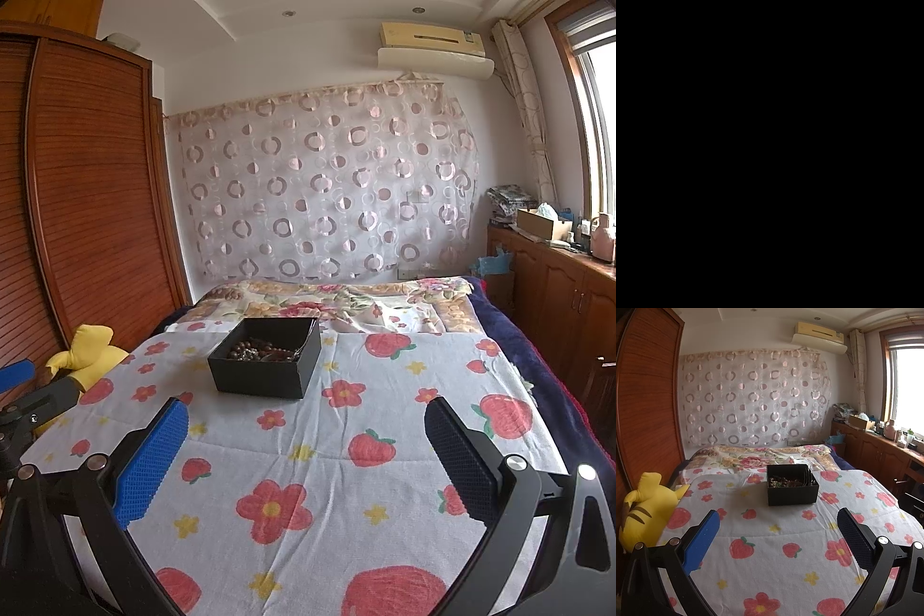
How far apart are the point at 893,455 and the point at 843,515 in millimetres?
1534

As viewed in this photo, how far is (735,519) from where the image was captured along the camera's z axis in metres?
0.316

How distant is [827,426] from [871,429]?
805mm

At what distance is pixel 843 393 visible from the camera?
204.5cm

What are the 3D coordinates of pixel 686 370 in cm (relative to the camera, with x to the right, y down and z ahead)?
(-126.3, -136.7, 159.4)

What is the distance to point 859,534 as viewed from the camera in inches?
2.58

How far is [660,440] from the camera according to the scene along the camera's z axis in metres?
0.836

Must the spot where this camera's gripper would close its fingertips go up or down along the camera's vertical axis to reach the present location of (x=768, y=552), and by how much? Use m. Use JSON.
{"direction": "down", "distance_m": 0.127}

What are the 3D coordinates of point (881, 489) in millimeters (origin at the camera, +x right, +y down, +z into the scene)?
(395, 95, 399)

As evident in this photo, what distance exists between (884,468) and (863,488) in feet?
3.938

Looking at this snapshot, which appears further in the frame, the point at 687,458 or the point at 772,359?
the point at 687,458

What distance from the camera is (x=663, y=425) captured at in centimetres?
86.4

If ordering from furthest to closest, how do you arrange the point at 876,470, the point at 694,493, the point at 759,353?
the point at 759,353 > the point at 876,470 > the point at 694,493

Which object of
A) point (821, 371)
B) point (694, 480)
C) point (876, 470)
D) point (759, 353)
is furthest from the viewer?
point (821, 371)

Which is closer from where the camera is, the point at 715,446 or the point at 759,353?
the point at 715,446

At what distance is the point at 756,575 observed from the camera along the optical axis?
0.619 ft

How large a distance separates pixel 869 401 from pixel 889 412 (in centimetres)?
38.5

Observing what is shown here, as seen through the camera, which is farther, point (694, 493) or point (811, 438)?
point (811, 438)

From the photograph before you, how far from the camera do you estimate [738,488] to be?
0.433 meters

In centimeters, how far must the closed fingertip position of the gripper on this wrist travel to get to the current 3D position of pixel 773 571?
16.0

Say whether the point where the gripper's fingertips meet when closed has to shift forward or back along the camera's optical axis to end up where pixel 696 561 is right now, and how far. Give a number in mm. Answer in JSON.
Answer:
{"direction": "back", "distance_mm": 67}

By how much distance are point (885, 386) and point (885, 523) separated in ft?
6.771

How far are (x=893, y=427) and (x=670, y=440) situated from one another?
2.264m

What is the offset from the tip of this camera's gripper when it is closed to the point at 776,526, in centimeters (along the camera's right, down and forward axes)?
(0.5, 10.0, 16.7)

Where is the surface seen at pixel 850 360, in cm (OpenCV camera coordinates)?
(134.7, -179.9, 177.0)

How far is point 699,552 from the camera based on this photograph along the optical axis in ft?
0.219

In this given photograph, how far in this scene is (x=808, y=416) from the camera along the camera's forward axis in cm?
213.6
